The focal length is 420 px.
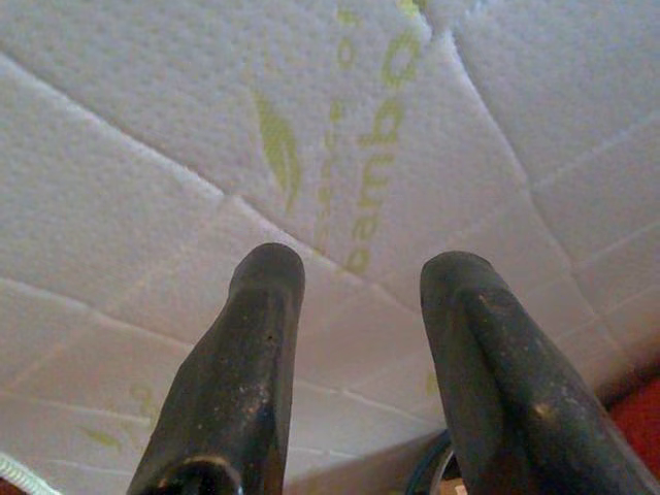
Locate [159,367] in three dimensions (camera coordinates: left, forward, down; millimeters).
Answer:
(114, 276, 75)

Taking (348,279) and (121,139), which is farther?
(348,279)

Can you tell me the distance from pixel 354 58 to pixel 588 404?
0.132m

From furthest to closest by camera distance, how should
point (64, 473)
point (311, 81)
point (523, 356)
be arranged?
point (64, 473) → point (311, 81) → point (523, 356)

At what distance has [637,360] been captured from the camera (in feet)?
1.519

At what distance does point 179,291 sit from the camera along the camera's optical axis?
225 mm

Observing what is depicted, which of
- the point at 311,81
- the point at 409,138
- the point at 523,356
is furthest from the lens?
the point at 409,138

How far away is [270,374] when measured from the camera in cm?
6.1

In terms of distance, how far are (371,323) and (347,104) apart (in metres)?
0.165

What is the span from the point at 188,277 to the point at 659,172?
265mm

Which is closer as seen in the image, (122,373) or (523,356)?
(523,356)

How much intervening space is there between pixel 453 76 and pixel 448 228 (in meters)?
0.089

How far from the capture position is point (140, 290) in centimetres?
21.9

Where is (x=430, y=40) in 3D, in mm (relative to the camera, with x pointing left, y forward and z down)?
(-36, 150, -77)

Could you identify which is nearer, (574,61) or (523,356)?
(523,356)

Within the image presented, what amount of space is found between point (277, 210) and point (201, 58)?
0.251 ft

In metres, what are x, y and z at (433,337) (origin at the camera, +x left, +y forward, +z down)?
(-0.023, 0.093, 0.019)

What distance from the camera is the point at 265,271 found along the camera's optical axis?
0.084 m

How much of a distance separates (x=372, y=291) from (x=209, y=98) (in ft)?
0.504

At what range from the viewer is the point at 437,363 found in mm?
90

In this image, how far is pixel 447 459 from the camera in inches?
19.29

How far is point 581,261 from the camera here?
0.931ft

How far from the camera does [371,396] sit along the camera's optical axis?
0.382 metres
